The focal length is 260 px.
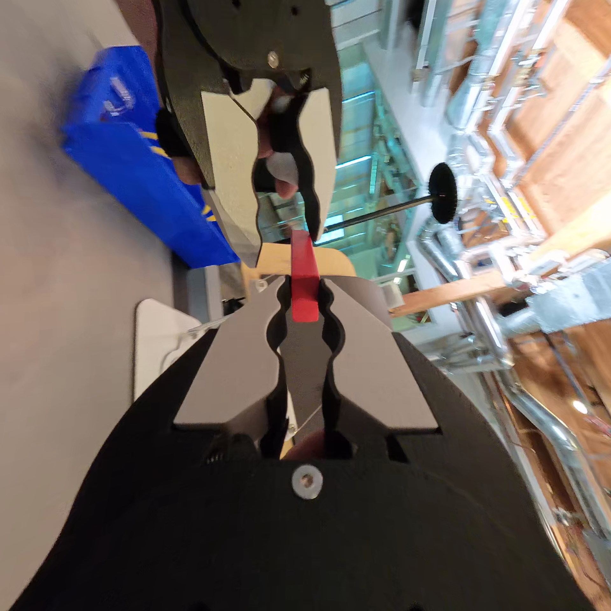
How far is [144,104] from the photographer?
0.433 meters

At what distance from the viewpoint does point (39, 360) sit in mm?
231

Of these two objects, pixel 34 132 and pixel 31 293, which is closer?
pixel 31 293

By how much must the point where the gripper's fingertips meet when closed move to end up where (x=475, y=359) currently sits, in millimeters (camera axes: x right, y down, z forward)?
(2046, 659, 2926)

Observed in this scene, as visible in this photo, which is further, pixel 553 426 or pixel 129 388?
pixel 553 426

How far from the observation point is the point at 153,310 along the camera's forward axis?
0.386 metres

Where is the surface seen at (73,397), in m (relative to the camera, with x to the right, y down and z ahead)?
(-0.226, 0.090, 0.250)

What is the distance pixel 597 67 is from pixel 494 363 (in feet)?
8.036

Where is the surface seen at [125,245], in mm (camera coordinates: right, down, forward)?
(-260, -86, 371)

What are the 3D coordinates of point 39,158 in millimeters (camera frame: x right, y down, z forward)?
(-290, -160, 280)

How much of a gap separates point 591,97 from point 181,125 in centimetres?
356.9

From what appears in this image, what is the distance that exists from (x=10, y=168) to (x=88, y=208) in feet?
0.252

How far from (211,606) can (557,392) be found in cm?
463.8

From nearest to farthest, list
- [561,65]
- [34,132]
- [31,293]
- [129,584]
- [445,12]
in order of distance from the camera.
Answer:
[129,584]
[31,293]
[34,132]
[561,65]
[445,12]

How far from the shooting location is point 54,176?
0.292 metres

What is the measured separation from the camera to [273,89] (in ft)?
0.524

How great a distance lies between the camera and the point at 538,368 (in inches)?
132.24

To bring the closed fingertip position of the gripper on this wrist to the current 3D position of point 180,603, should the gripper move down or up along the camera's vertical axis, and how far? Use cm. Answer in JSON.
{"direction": "down", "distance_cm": 5.7}

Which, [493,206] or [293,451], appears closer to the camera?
[293,451]

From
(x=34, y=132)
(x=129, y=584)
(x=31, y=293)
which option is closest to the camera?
(x=129, y=584)

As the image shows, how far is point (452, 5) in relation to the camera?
242.7 cm

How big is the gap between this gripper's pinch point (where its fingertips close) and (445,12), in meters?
3.972

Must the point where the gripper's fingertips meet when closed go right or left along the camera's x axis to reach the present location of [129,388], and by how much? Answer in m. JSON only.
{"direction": "left", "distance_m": 0.216}

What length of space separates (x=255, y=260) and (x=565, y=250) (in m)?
2.866

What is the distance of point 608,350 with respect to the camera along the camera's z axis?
7.485ft

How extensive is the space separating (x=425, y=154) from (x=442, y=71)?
2.751ft

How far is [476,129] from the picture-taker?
8.947 ft
